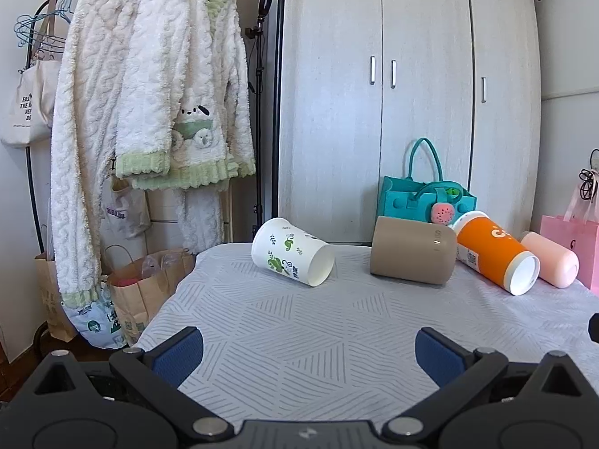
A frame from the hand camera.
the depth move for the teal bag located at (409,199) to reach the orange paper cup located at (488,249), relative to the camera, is closer
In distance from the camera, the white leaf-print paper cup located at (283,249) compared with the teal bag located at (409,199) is closer.
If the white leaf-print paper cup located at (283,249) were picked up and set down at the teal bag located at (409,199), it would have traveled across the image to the right.
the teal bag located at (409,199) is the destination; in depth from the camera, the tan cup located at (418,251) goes farther
